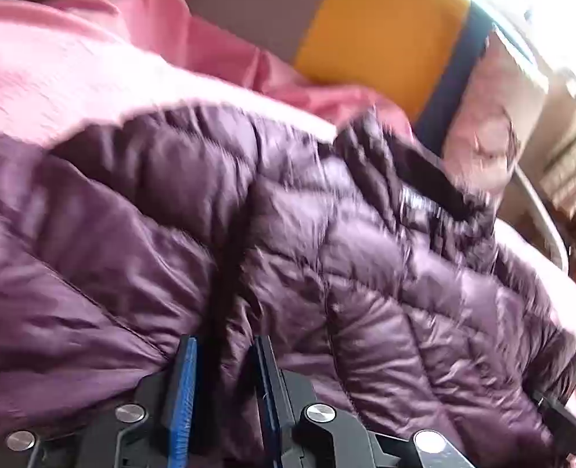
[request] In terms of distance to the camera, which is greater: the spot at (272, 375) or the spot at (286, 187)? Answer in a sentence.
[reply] It would be the spot at (286, 187).
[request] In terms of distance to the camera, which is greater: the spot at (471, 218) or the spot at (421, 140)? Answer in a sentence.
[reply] It would be the spot at (421, 140).
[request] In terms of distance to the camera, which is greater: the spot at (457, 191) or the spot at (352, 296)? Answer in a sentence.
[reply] It would be the spot at (457, 191).
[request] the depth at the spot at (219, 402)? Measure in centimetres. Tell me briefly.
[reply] 10.5 cm.
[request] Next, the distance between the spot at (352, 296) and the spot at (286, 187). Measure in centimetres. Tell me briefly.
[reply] Approximately 7.1 cm.
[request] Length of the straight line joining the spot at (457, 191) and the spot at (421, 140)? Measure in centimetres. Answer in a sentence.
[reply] They're about 70.3 cm apart.
